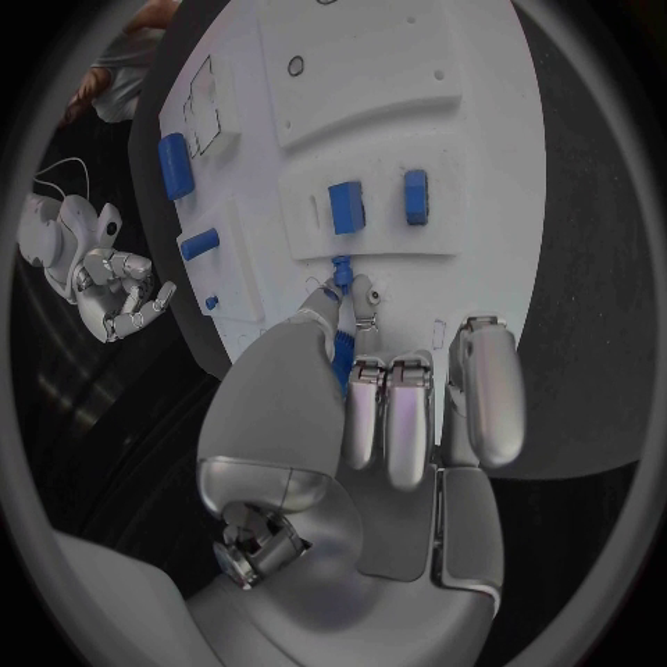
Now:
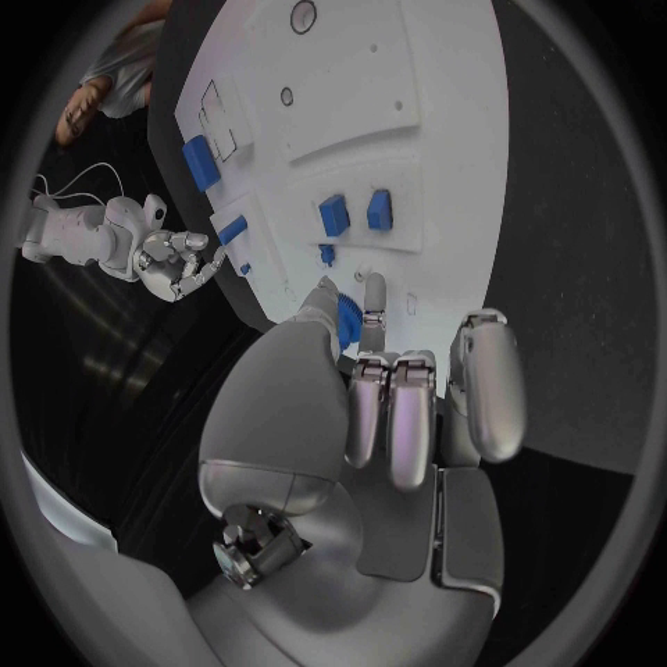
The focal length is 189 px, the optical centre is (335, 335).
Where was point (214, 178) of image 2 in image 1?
[187, 185]
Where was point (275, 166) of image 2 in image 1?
[265, 159]
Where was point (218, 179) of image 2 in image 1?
[192, 189]
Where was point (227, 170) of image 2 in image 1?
[203, 173]
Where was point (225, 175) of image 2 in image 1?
[201, 182]
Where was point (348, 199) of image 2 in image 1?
[365, 187]
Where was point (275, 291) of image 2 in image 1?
[248, 335]
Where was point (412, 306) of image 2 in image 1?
[439, 337]
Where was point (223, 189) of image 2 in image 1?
[195, 201]
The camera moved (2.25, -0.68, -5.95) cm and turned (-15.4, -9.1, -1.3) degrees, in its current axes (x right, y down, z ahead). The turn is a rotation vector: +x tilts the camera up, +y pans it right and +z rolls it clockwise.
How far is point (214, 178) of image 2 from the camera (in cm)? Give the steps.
Same point in image 1: (187, 185)
Lens distortion: too large to triangulate
Depth ≈ 18.5 cm
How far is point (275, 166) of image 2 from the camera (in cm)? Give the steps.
Same point in image 1: (265, 159)
Lens distortion: too large to triangulate
Depth ≈ 14.8 cm
